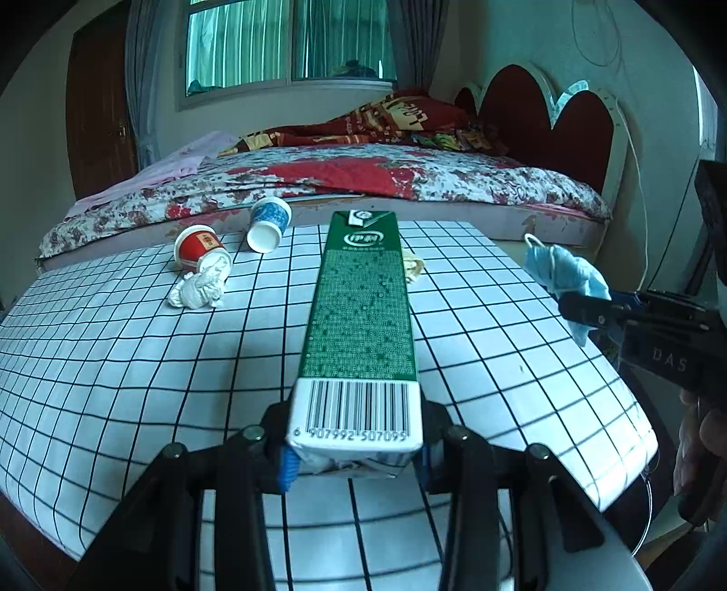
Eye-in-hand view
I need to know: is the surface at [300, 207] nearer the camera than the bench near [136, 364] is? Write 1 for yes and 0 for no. 0
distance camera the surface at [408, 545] Around 120 millimetres
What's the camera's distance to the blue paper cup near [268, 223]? Around 380 millimetres
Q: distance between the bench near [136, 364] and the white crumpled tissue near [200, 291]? Around 113 millimetres
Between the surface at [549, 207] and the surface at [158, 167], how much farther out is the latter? Around 257 millimetres
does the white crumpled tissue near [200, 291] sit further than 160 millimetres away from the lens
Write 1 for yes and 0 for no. 1
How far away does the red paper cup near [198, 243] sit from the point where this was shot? Around 322 millimetres
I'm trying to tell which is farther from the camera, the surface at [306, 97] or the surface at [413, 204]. The surface at [306, 97]
